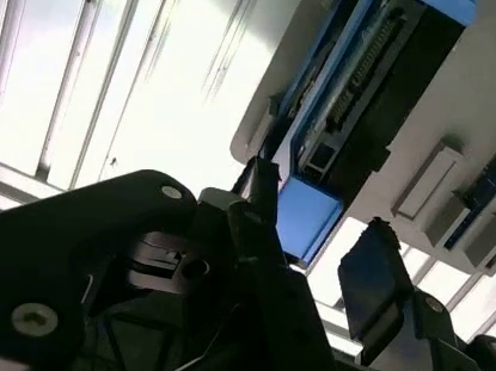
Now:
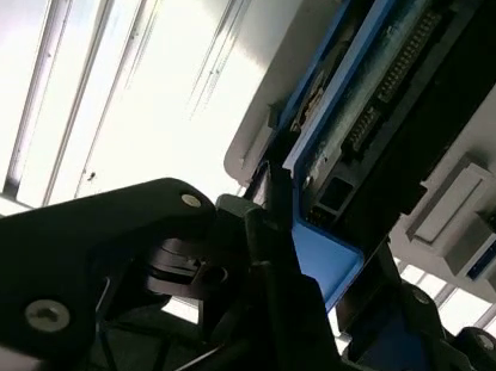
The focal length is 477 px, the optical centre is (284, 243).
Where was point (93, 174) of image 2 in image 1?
[115, 159]
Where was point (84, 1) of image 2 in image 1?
[110, 8]
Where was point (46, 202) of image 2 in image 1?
[72, 185]
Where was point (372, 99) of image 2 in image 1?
[348, 84]
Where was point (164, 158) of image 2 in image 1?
[176, 146]
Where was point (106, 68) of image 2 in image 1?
[128, 65]
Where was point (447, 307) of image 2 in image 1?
[429, 279]
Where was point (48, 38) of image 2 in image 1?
[78, 39]
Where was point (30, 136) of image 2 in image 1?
[60, 126]
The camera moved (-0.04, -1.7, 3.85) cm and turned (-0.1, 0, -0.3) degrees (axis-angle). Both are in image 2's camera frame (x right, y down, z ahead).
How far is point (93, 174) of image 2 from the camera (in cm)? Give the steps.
In image 1: (115, 159)
Lens distortion: small
With the camera's turn undone = (115, 159) rotated by (0.1, 0, 0.3) degrees = (115, 157)
Shift in x = 115 − 93 = 22 px
Pixels from centre = 115 − 284 = -169 px
Depth = (focal length × move right − pixels from centre × move ahead) / shift = (477 × (-0.04) − (-169) × 3.85) / 22 = (-19.08 − (-650.65)) / 22 = 631.57 / 22 = 28.7 cm
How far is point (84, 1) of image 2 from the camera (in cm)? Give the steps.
In image 1: (110, 8)
Lens distortion: small
With the camera's turn undone = (110, 8) rotated by (0.1, 0, 0.3) degrees = (111, 6)
Shift in x = 111 − 84 = 27 px
Pixels from centre = 111 − 284 = -173 px
Depth = (focal length × move right − pixels from centre × move ahead) / shift = (477 × (-0.04) − (-173) × 3.85) / 27 = (-19.08 − (-666.05)) / 27 = 646.97 / 27 = 24.0 cm
